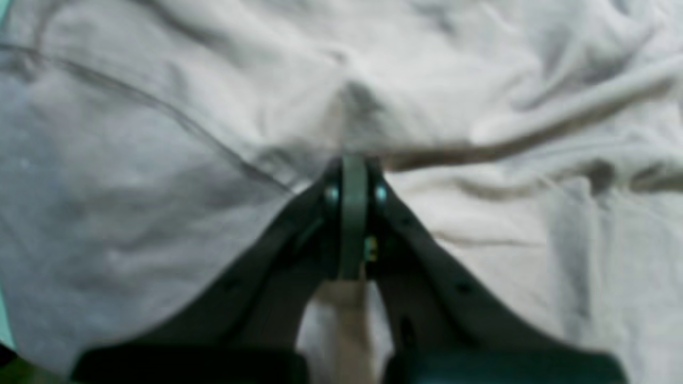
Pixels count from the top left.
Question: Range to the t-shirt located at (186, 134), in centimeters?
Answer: 11.6

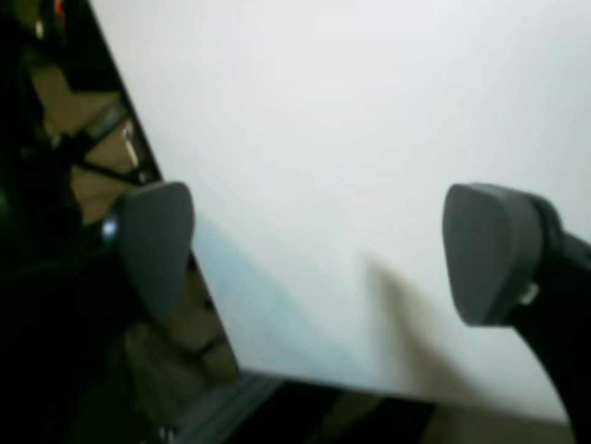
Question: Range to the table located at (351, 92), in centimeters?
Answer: 18.4

